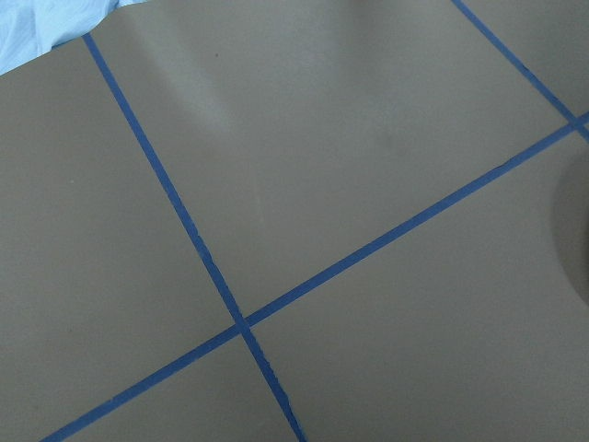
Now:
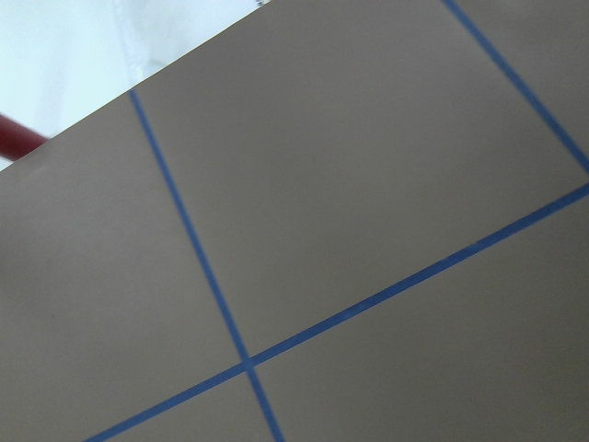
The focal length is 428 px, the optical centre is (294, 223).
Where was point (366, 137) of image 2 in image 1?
[19, 270]
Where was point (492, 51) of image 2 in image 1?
[161, 176]
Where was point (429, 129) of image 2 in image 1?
[86, 262]
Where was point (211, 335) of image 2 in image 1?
out of view
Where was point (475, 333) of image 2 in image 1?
out of view
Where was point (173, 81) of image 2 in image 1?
out of view
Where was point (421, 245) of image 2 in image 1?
[59, 402]
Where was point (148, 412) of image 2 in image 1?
out of view
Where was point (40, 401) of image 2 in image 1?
out of view
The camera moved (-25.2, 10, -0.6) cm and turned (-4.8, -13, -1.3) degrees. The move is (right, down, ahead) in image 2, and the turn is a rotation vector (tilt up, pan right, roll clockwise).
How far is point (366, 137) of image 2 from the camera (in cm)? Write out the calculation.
In image 1: (19, 270)
Lens distortion: small
Without the rotation = (19, 270) rotated by (4.8, 13, 1.3) degrees = (141, 226)
Disparity in x = 141 - 366 = -225 px
Pixels from centre = 141 - 294 = -153 px
Depth = (focal length · move right - pixels from centre · move ahead) / disparity = (428 · (-25.2) - (-153) · (-0.6)) / (-225) = (-10785.6 - 91.8) / (-225) = -10877.4 / (-225) = 48.3 cm
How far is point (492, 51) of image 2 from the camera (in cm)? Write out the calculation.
In image 1: (161, 176)
Lens distortion: small
Without the rotation = (161, 176) rotated by (4.8, 13, 1.3) degrees = (263, 140)
Disparity in x = 263 - 492 = -229 px
Pixels from centre = 263 - 294 = -31 px
Depth = (focal length · move right - pixels from centre · move ahead) / disparity = (428 · (-25.2) - (-31) · (-0.6)) / (-229) = (-10785.6 - 18.6) / (-229) = -10804.2 / (-229) = 47.2 cm
